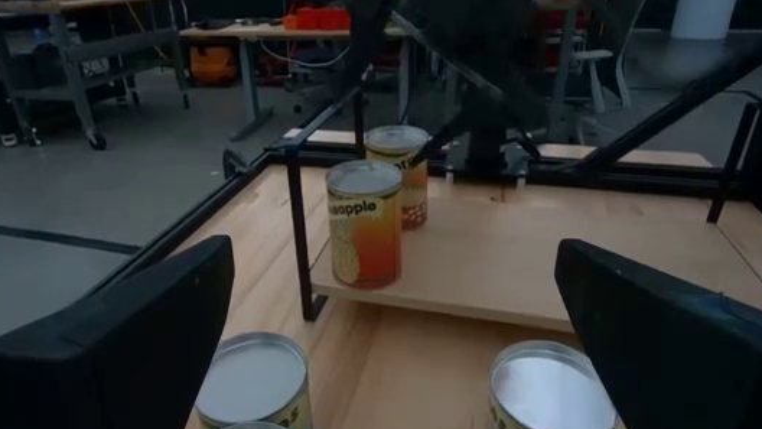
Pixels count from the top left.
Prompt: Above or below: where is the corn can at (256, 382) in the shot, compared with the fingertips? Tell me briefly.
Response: In the shot, the corn can at (256, 382) is below the fingertips.

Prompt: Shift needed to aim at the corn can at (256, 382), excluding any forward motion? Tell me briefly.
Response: 7.4 centimetres left and 14.8 centimetres down.

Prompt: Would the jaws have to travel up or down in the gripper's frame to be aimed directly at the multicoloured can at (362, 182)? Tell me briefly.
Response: You'd move down.

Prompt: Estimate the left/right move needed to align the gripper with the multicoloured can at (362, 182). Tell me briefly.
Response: Close to 1.2 centimetres left.

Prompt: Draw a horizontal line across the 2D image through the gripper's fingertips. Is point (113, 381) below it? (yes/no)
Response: Yes.

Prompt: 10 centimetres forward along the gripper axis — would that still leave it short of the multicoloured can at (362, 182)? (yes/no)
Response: Yes.

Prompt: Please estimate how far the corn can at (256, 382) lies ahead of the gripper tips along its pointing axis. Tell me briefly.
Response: It's 11.9 centimetres.

